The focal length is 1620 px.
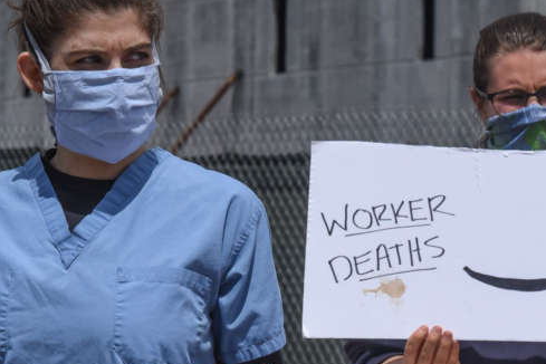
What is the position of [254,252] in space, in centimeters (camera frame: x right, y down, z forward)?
(-3, 12, 284)

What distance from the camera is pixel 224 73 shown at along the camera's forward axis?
88.8ft

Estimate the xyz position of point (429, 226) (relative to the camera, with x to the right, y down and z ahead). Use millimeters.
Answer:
(330, 93, 3480)

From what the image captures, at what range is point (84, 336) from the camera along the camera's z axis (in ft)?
8.92

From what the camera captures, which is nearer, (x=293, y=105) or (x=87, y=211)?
(x=87, y=211)

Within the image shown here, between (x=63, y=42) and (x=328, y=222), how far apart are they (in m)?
0.81

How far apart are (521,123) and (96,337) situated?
52.0 inches

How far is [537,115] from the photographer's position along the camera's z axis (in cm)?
363

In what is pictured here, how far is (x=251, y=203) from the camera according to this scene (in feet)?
9.43

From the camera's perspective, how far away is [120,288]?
2710 millimetres

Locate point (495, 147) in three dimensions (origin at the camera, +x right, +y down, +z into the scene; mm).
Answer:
(499, -77, 3706)

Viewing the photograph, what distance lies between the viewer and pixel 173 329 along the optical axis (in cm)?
273

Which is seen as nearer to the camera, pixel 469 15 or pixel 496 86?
pixel 496 86

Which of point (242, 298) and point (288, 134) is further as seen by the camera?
point (288, 134)

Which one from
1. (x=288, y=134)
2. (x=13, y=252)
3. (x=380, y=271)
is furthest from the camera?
(x=288, y=134)

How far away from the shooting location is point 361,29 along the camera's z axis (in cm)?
2547

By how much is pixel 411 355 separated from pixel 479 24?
21.0 meters

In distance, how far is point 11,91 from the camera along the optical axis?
28849 mm

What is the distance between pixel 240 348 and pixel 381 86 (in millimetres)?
22472

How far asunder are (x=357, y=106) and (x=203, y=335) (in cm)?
2221

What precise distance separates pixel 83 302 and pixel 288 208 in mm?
5284

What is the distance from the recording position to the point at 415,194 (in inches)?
137

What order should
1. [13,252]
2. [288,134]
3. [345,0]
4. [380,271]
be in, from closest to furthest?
[13,252]
[380,271]
[288,134]
[345,0]
